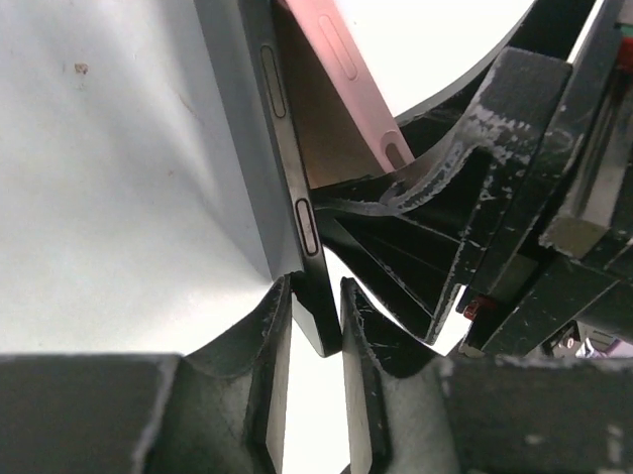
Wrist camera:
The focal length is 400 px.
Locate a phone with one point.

(290, 187)

